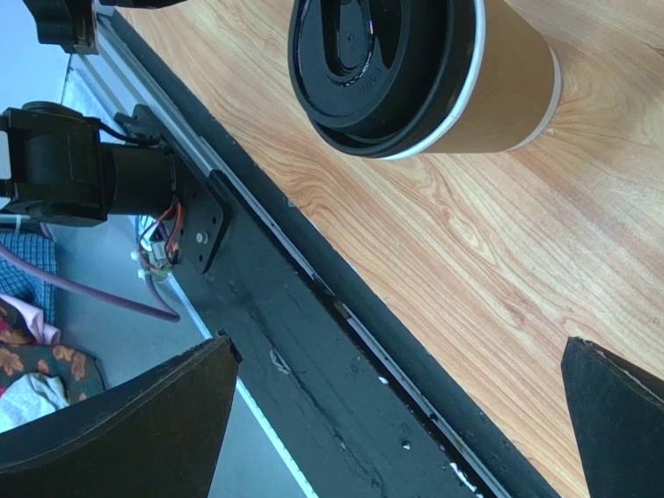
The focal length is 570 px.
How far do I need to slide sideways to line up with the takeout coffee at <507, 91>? right: 4.4 cm
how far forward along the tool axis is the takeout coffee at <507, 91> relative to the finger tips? roughly 12.9 cm
